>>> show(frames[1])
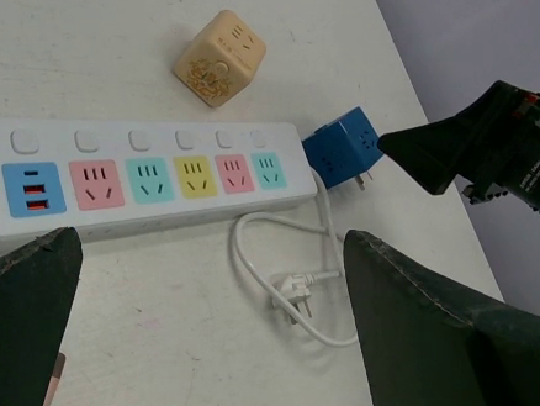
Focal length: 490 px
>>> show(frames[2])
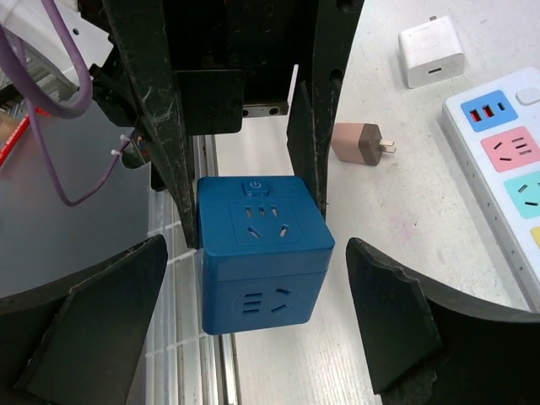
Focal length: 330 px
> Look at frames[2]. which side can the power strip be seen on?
Right.
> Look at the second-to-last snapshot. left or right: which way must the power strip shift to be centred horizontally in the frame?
Right.
